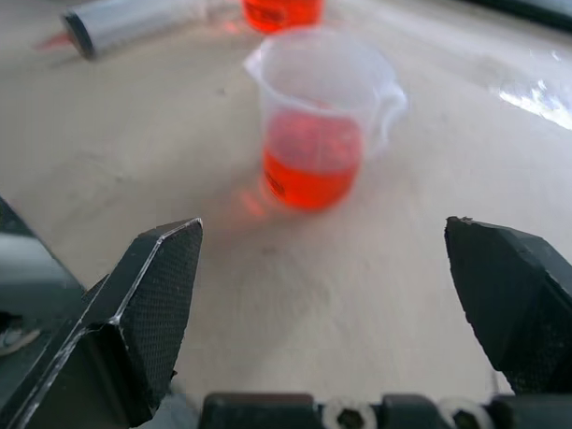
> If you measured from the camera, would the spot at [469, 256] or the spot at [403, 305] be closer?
The spot at [469, 256]
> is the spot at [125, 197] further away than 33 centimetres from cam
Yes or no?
No
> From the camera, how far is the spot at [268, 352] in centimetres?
19.0 centimetres
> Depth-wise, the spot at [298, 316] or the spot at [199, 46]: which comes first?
The spot at [298, 316]
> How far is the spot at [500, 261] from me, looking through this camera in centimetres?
7.7 centimetres
